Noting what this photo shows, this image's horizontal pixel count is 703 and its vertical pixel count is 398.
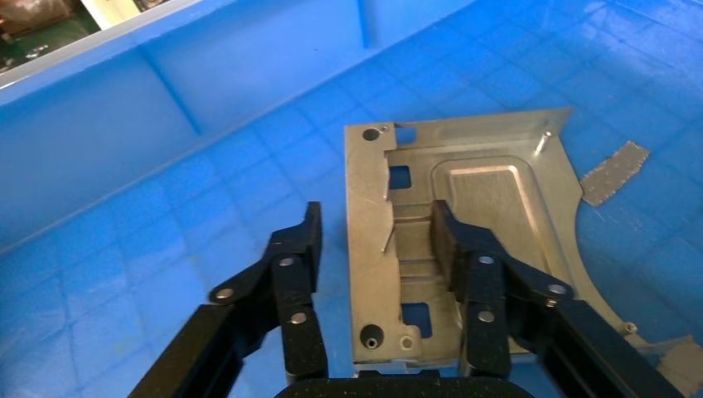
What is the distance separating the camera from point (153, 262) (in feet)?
0.710

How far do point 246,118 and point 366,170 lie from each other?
134mm

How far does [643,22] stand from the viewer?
0.272 meters

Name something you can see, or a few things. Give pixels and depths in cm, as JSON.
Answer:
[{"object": "blue bin", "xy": [166, 124], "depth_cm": 23.9}, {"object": "stamped metal plate", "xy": [473, 191], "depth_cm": 19.7}]

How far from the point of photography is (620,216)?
188mm

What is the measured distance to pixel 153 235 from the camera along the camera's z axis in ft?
0.745

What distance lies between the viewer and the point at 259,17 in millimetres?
221

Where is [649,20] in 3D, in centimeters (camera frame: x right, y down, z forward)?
(22.6, -13.9, 27.2)

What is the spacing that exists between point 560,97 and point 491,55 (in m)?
0.063

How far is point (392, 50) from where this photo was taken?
0.296 metres

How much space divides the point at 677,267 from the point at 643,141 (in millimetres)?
83

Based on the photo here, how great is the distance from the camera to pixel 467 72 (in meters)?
0.269

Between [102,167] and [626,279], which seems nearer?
[626,279]

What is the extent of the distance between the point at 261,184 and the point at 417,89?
0.133 meters

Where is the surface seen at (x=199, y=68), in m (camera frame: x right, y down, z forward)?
(-0.095, -0.084, 0.224)

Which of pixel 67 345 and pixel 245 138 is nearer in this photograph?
pixel 67 345

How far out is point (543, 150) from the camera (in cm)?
20.9
